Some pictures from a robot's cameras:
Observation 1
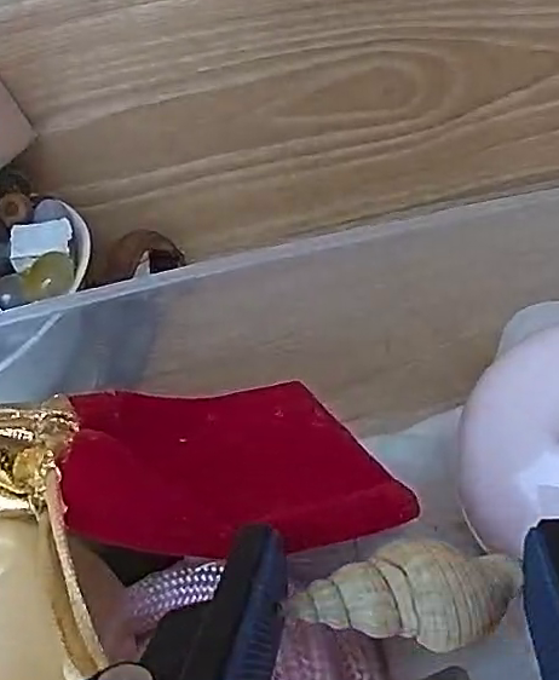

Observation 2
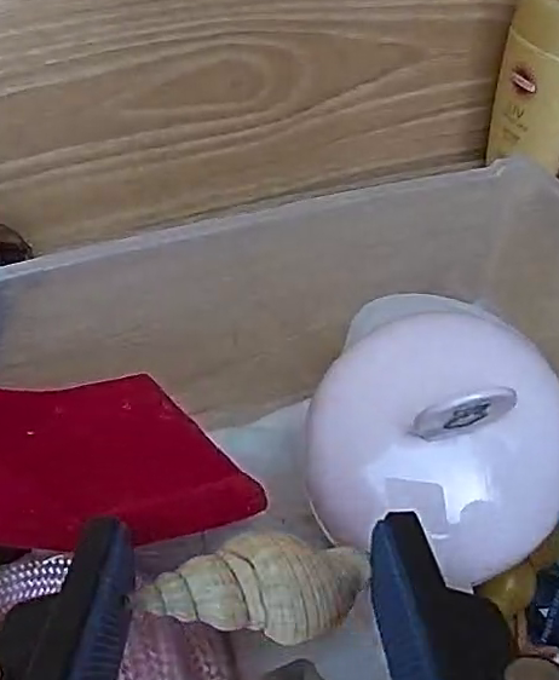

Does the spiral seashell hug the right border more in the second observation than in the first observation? no
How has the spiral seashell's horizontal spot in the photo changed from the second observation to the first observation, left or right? right
